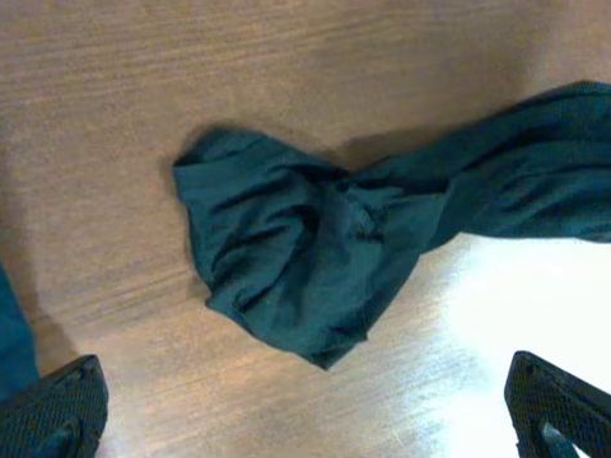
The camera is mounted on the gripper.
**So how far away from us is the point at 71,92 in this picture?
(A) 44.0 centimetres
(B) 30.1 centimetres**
(B) 30.1 centimetres

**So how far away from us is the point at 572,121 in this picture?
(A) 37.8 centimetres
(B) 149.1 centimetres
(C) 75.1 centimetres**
(A) 37.8 centimetres

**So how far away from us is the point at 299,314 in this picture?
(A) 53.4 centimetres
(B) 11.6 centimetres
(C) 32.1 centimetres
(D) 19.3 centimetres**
(C) 32.1 centimetres

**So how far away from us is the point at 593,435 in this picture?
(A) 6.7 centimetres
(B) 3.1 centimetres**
(A) 6.7 centimetres

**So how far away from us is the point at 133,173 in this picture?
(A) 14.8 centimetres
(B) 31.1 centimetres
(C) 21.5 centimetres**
(B) 31.1 centimetres

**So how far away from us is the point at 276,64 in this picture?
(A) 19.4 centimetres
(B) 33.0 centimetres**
(B) 33.0 centimetres

